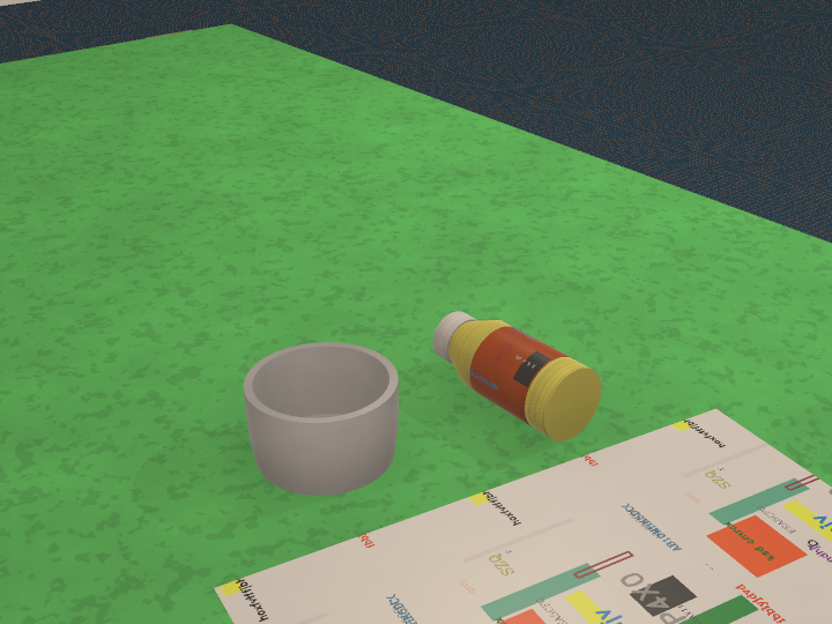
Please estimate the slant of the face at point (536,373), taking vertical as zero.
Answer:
53 deg
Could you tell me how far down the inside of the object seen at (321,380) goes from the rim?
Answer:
1.6 inches
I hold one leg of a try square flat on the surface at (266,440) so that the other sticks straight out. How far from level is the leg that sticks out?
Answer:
2 deg
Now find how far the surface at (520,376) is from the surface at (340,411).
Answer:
4.1 inches
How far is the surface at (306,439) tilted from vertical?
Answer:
1 deg
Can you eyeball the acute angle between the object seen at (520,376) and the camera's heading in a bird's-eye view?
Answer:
38 deg
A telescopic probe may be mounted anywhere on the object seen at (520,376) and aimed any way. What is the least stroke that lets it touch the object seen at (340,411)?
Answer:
2.0 inches
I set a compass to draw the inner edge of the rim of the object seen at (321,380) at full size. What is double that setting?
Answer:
2.8 inches
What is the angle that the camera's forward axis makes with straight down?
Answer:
62 deg
